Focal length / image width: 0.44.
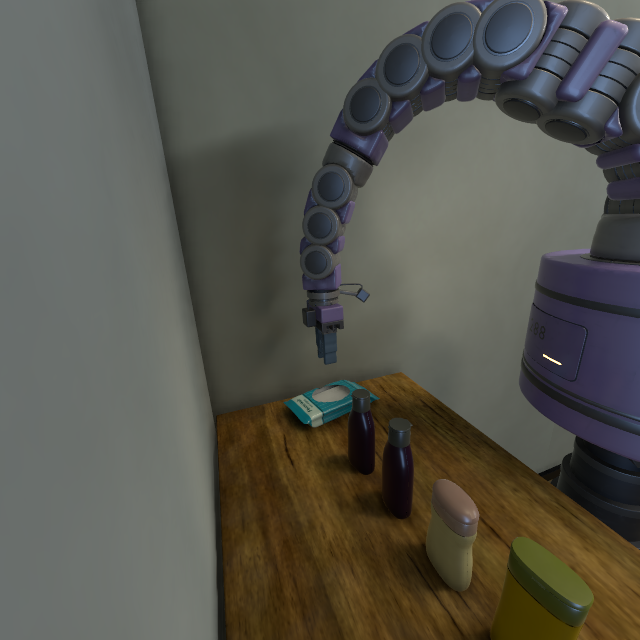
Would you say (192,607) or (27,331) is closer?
(27,331)

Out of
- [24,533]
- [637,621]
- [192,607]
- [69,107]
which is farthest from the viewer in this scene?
[637,621]

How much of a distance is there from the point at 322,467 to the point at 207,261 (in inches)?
18.39

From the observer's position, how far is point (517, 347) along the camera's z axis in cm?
104.7

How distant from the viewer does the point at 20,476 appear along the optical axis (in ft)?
0.258

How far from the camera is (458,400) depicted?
1.020 metres

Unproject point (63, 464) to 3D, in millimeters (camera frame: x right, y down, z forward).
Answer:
(-84, 48, 98)

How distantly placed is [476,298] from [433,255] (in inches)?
8.89

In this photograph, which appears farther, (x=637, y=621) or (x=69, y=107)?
(x=637, y=621)

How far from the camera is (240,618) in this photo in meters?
0.336

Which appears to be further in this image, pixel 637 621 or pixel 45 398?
pixel 637 621

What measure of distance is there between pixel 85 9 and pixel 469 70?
1.476ft

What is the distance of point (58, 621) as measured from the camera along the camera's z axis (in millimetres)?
84

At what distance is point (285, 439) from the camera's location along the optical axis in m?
0.611

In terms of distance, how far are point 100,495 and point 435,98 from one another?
1.997 feet

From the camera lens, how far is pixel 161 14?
1.628 feet

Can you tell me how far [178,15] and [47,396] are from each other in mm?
694

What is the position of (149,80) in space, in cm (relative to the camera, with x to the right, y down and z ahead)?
(-28.8, -40.5, 50.3)

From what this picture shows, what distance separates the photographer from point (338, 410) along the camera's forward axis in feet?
2.185

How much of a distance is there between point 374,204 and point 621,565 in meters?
0.721

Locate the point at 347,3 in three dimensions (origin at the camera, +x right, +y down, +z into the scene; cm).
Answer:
(5.4, -61.9, 58.2)

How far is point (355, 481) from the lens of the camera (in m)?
0.505

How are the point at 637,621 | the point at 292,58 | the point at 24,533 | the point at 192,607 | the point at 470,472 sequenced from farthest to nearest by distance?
the point at 292,58 → the point at 470,472 → the point at 637,621 → the point at 192,607 → the point at 24,533
